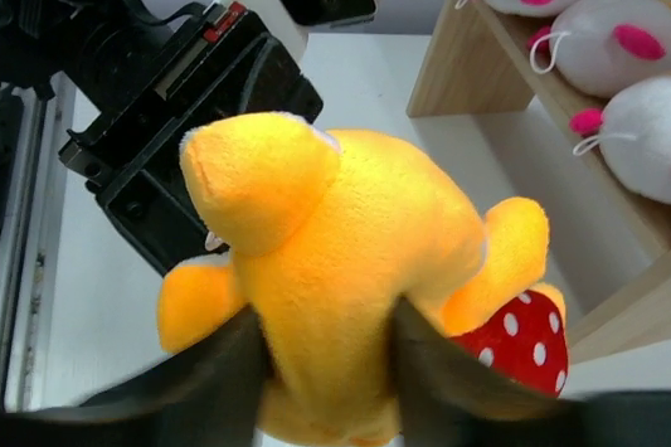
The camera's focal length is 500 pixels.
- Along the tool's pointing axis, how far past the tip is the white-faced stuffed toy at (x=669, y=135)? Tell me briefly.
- 16.7 cm ahead.
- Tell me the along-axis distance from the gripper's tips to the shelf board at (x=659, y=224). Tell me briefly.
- Roughly 15.2 cm.
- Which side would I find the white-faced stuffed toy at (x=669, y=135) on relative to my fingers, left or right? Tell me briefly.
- From what I can see, right.
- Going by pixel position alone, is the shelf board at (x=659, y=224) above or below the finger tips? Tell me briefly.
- In the image, the shelf board at (x=659, y=224) is above the finger tips.
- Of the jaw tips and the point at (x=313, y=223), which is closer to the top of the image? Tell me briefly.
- The point at (x=313, y=223) is nearer the top of the image than the jaw tips.
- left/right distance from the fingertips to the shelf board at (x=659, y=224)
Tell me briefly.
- 22.9 cm right or so.
